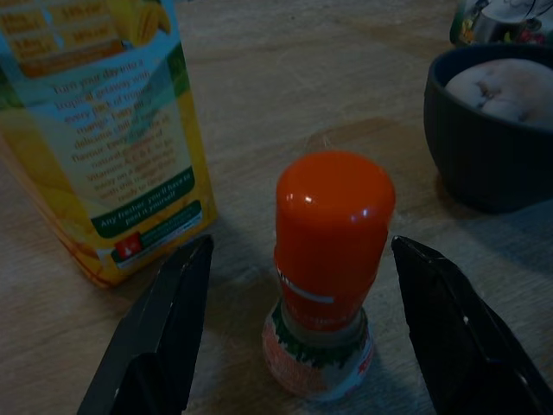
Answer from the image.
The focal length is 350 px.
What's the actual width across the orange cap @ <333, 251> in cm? approximately 2.5 centimeters
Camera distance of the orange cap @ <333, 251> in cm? approximately 7.5 centimeters
